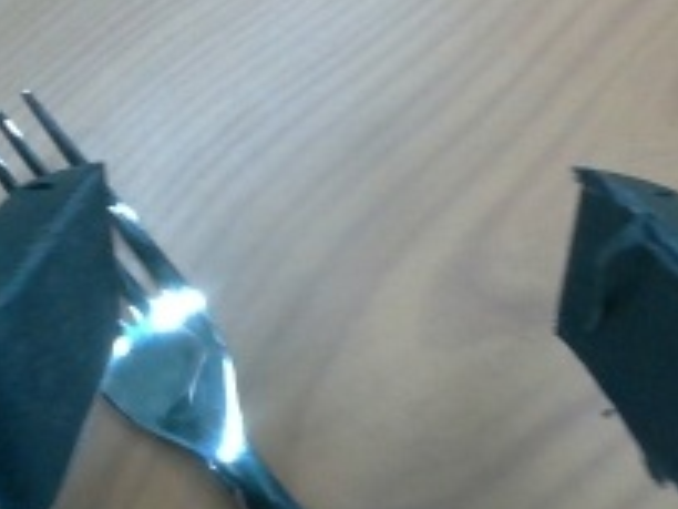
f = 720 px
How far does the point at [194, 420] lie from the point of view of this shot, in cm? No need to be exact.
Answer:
About 13 cm
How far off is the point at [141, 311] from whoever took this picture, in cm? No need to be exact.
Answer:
About 13 cm
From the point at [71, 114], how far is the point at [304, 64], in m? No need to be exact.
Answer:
About 0.05 m
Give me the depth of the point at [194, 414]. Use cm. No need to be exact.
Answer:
About 13 cm
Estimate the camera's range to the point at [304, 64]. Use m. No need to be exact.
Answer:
About 0.15 m
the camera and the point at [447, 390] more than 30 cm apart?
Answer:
No
